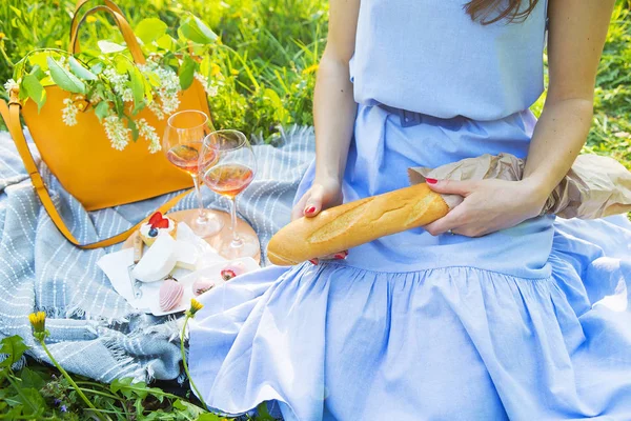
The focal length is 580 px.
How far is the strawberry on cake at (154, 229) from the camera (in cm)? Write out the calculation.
Edge pixels: (139, 234), (174, 222)
Real size ~ 14.1 cm
Size in pixels = sqrt((174 - 139)**2 + (234 - 222)**2) = 37 px
Depth = focal length * real size / size in pixels = 580 * 14.1 / 37 = 221.0 cm
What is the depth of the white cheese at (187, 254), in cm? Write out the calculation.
Edge pixels: (186, 241), (186, 269)
Real size ~ 10.0 cm
Size in pixels = 269 - 241 = 28 px
Depth = focal length * real size / size in pixels = 580 * 10.0 / 28 = 207.1 cm
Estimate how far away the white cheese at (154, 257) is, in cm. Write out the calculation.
Edge pixels: (174, 240), (142, 282)
Real size ~ 18.6 cm
Size in pixels = sqrt((174 - 142)**2 + (282 - 240)**2) = 53 px
Depth = focal length * real size / size in pixels = 580 * 18.6 / 53 = 203.5 cm
